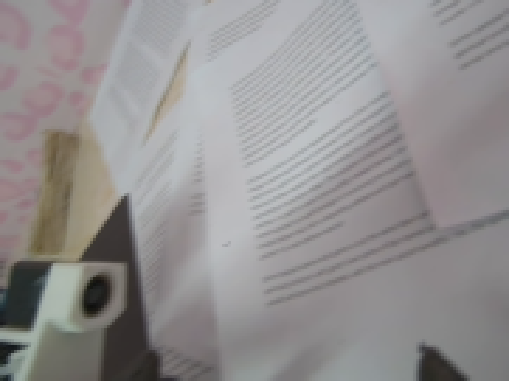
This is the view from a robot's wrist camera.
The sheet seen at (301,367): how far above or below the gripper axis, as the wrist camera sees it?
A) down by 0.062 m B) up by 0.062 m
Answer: A) down by 0.062 m
